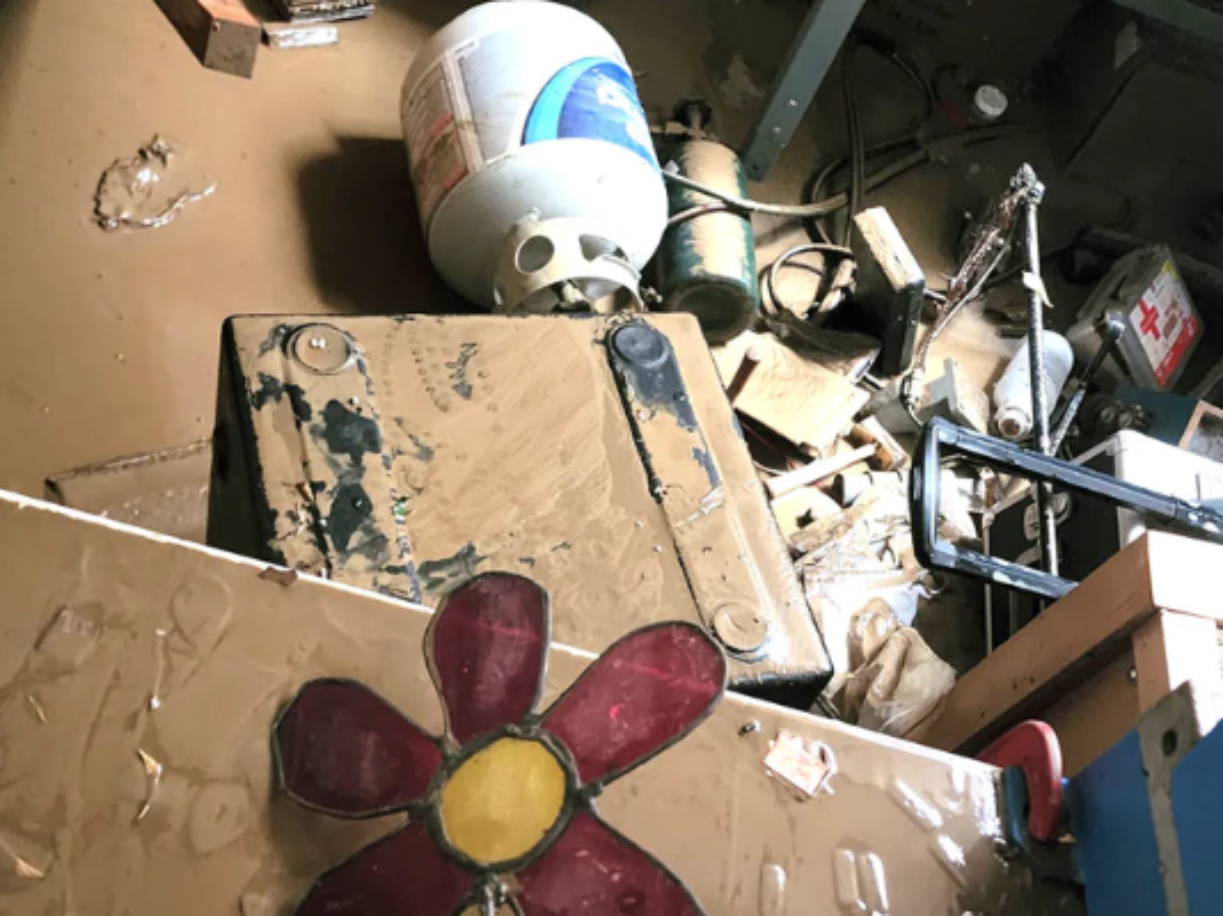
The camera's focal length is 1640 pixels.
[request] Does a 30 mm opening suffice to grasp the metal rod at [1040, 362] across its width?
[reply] yes
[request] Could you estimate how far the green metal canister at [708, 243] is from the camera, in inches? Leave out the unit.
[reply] 75.7
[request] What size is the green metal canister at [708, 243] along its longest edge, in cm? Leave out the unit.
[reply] 24.1
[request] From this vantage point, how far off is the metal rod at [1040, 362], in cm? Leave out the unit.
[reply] 179.1
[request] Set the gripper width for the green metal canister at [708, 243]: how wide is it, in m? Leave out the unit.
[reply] 0.114
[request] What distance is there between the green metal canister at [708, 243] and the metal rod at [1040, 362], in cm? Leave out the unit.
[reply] 41.7
